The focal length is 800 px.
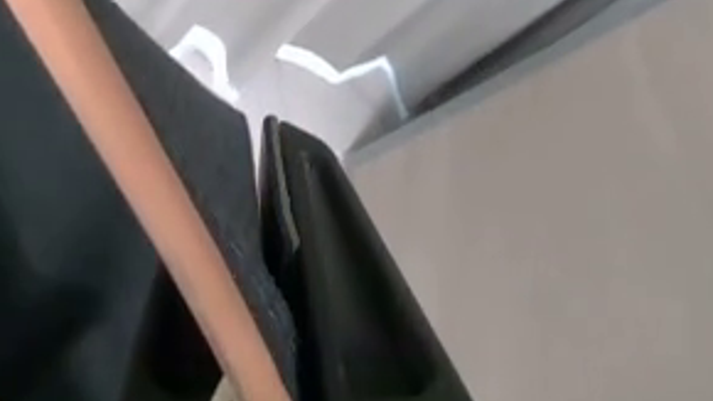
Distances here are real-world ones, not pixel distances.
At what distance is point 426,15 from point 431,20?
0.106 ft

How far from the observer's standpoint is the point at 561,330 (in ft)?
3.893

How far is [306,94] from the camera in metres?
1.460

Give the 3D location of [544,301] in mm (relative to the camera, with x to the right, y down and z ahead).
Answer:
(257, 141, 1206)

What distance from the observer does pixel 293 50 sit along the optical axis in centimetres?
142.8

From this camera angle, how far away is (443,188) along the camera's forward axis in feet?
4.408

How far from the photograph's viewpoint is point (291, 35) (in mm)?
1258

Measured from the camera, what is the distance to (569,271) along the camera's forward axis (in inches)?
46.53

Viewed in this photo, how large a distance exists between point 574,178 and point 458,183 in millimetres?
200

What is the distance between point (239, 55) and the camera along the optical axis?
133.7cm

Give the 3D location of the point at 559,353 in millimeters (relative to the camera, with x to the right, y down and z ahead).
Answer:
(273, 210, 1189)

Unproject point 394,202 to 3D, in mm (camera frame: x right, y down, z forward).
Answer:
(59, 2, 1416)

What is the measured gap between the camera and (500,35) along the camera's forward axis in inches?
54.65

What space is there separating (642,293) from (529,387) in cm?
22.0

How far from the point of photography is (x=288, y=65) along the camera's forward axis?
56.92 inches

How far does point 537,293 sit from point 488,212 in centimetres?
14.5

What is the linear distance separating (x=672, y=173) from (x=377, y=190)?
511mm
